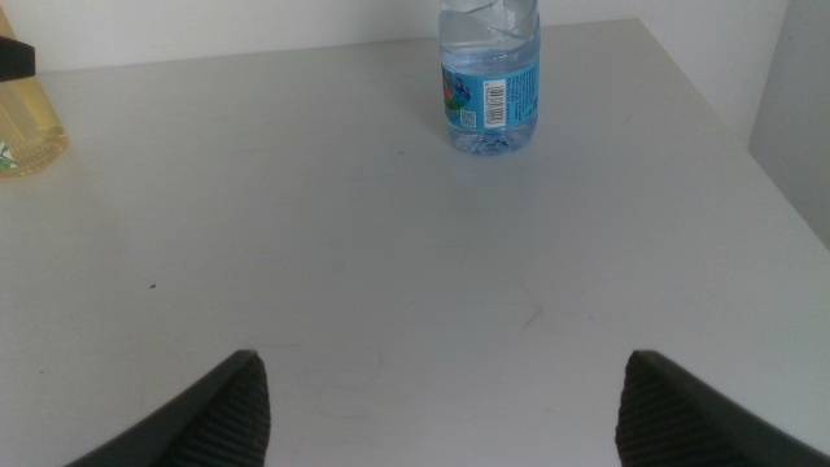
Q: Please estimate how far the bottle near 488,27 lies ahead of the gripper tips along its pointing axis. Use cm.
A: Estimated 28.1 cm.
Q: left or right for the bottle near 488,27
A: Should be right.
